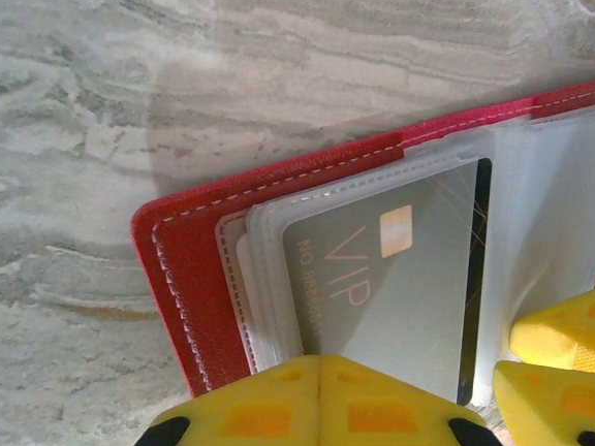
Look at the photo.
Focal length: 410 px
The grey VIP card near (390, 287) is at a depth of 10 centimeters.
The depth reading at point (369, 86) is 9 centimeters.
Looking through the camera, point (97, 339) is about 8 centimeters away.
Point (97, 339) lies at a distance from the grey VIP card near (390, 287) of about 7 centimeters.
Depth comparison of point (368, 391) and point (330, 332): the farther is point (330, 332).
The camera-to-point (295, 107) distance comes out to 8 centimeters.
